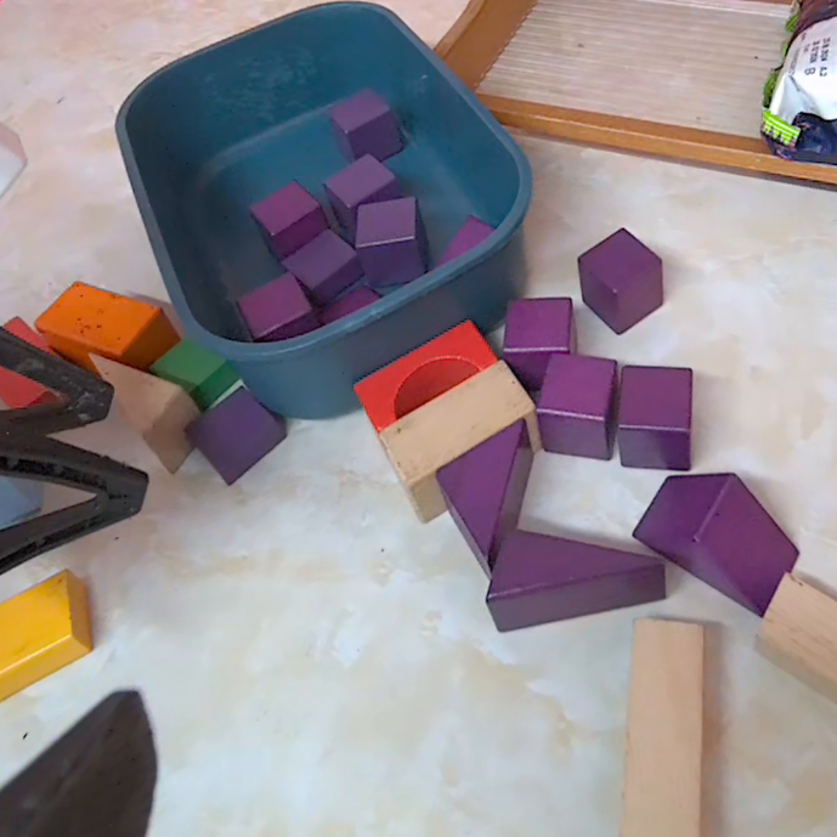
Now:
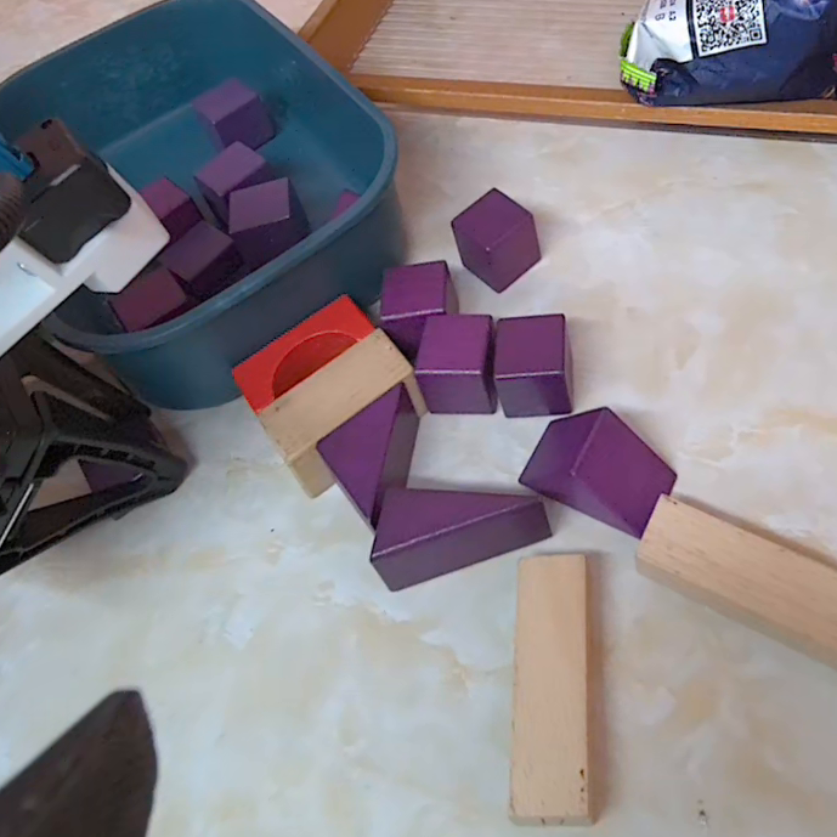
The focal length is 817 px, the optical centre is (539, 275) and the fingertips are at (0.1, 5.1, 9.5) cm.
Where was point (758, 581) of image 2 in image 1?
out of view
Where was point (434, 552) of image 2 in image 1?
[547, 599]
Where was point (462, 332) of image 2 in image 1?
[585, 375]
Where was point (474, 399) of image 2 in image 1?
[593, 444]
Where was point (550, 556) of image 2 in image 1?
[667, 622]
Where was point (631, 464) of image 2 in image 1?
[756, 538]
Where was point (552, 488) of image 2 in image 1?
[669, 549]
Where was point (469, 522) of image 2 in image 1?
[588, 576]
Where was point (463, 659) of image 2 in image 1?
[570, 714]
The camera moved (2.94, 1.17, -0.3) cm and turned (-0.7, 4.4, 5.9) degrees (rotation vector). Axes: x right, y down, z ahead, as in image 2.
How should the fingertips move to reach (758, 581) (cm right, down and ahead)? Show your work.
Same point in image 1: out of view, so can't triangulate
Depth by eye ≈ 27.6 cm
Right of the camera ≈ 7.4 cm
Down from the camera ≈ 9.6 cm
From the fingertips = (right, down, depth) - fingertips = (7.4, 9.6, 27.6) - (0.1, 5.1, 9.5) = (7.3, 4.5, 18.1) cm
Between the fingers? no
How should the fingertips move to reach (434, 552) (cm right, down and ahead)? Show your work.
Same point in image 1: (547, 599)
Lens distortion: small
With the camera's turn undone = (547, 599) rotated by (0.7, -4.4, -5.9) degrees = (517, 588)
Disparity in x = 517 - 434 = 83 px
Pixels from centre = 517 - 539 = -22 px
Depth = (focal length × move right - pixels from centre × move ahead) / disparity = (817 × 2.94 - (-22) × (-0.3)) / 83 = (2401.98 - 6.6) / 83 = 2395.38 / 83 = 28.9 cm
Right of the camera ≈ -3.7 cm
Down from the camera ≈ 9.1 cm
From the fingertips = (right, down, depth) - fingertips = (-3.7, 9.1, 28.9) - (0.1, 5.1, 9.5) = (-3.8, 4.0, 19.4) cm
Between the fingers? no
